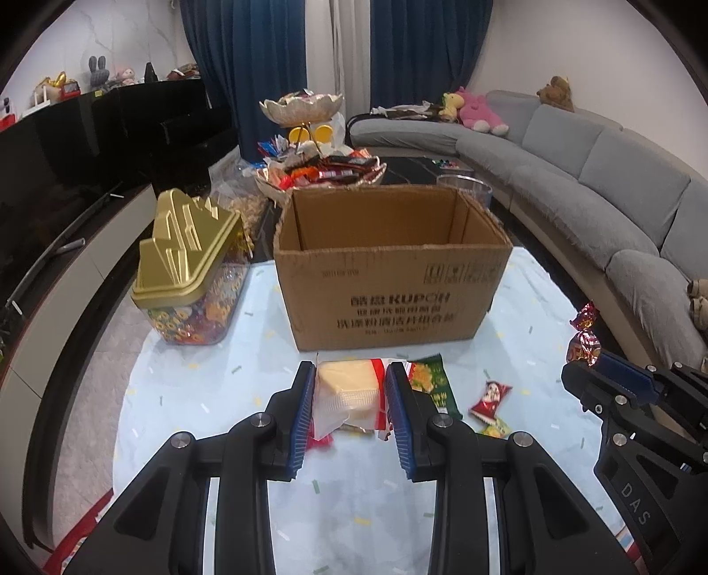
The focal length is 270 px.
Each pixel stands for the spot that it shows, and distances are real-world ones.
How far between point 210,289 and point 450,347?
0.312 meters

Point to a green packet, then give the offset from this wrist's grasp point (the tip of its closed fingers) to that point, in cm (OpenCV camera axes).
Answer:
[431, 383], offset (8.9, 5.6, 15.2)

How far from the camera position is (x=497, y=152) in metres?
1.201

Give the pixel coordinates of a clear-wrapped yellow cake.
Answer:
(349, 389)

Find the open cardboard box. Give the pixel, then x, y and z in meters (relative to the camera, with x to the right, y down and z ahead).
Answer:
[389, 305], at (0.039, 0.005, 0.274)

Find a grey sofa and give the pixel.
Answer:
[619, 212]

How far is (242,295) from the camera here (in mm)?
408

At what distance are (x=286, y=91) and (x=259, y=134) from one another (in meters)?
0.475

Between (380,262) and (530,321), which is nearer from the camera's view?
(380,262)

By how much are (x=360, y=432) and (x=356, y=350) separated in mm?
105

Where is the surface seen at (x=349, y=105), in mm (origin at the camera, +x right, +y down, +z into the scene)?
(-10, -1804, 2050)

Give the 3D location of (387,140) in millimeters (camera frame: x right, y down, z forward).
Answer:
(252, -1088, 1616)

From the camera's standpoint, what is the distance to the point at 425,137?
1.582 m

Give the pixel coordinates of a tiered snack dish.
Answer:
[309, 146]

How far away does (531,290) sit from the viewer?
0.395m

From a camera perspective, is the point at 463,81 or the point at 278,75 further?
the point at 463,81

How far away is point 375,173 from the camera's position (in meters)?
0.506

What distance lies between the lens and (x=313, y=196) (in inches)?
12.97

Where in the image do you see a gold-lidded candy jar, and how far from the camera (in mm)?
(192,274), 282 mm

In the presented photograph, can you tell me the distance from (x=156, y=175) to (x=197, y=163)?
1.281 ft

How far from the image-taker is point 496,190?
50.47 inches

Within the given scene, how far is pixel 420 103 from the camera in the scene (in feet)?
6.733

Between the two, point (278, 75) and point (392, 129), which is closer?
point (392, 129)
